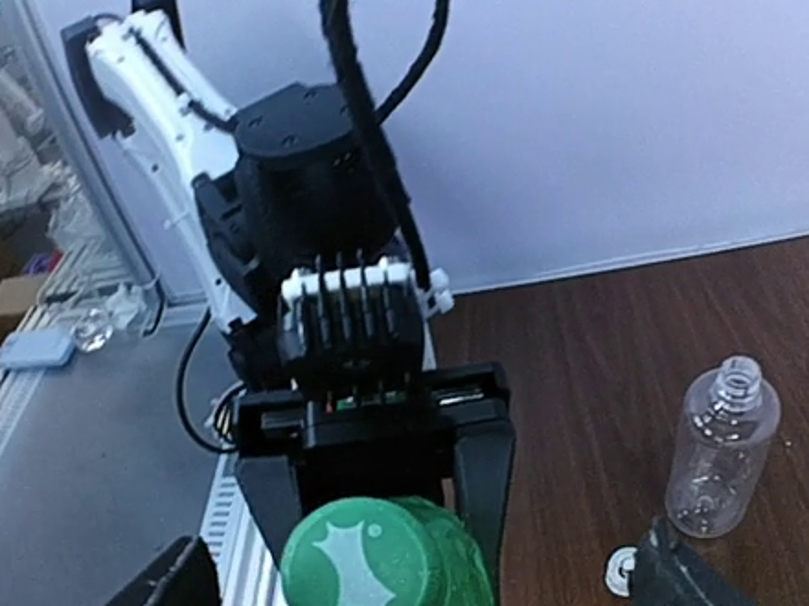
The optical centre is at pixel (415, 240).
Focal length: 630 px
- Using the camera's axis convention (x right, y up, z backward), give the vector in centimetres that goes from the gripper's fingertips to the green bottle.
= -0.6, -0.5, -0.3
